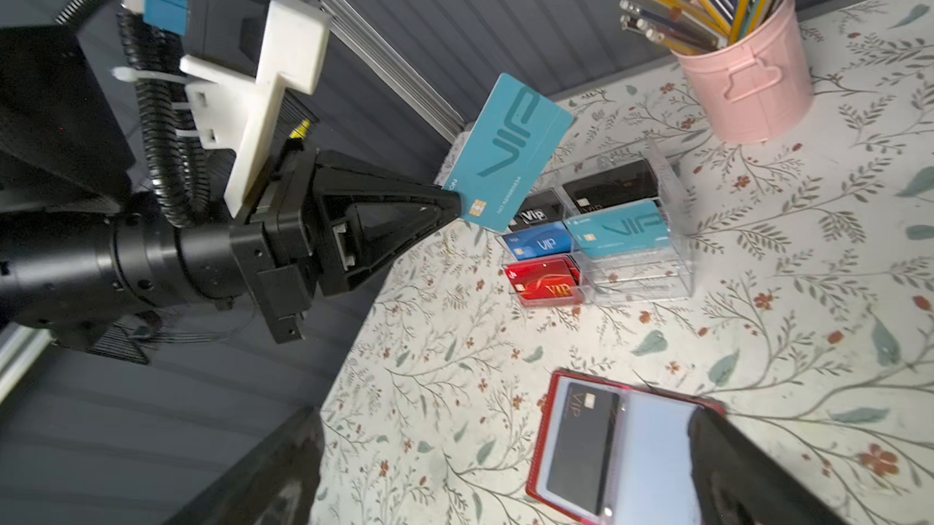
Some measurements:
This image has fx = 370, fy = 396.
| the black card seen at x=577, y=471 width (real) | 5.0 cm |
| the teal VIP card seen at x=522, y=124 width (real) | 5.0 cm |
| the black card seen at x=577, y=471 z distance from camera | 31.3 cm |
| the teal VIP card seen at x=522, y=124 end-to-end length | 8.4 cm |
| the pink pencil cup z-depth | 31.3 cm |
